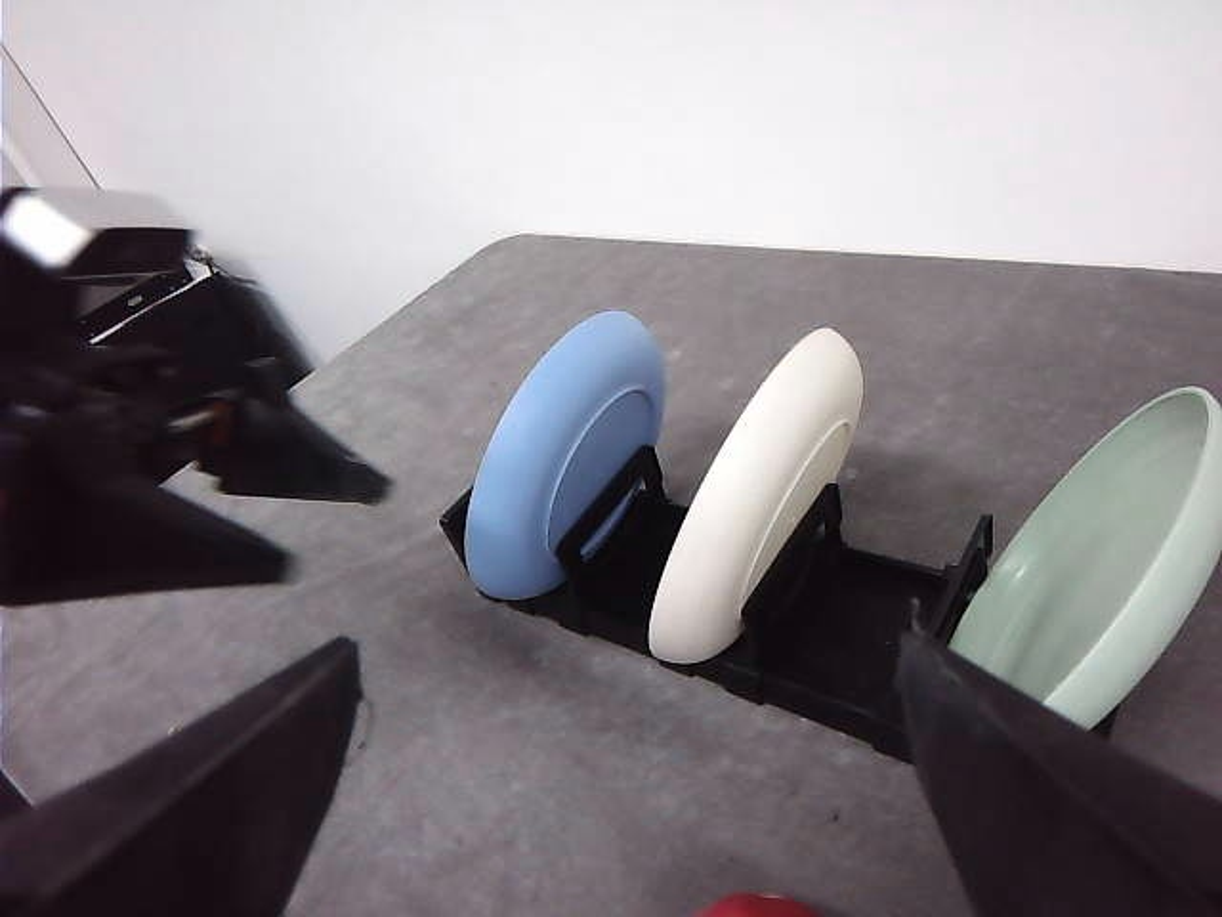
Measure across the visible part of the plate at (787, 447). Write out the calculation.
Real span ≈ 18.4 cm
Edge pixels: (660, 659), (849, 344)
Span in the image = √((849 - 660)² + (659 - 344)²) = 367 px
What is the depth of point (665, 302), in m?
0.887
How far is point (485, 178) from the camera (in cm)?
110.6
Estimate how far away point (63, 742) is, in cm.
63.8
